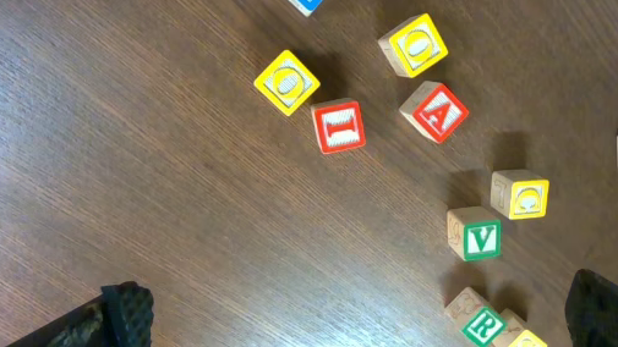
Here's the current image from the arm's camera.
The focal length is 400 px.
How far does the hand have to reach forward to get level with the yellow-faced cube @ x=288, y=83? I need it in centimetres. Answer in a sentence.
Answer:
Along where the gripper points, the separation between its tips and the yellow-faced cube @ x=288, y=83 is 17.4cm.
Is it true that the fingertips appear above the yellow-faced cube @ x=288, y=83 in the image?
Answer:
No.
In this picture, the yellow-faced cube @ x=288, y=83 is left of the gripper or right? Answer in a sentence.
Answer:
For alignment with the yellow-faced cube @ x=288, y=83, the direction of travel is left.
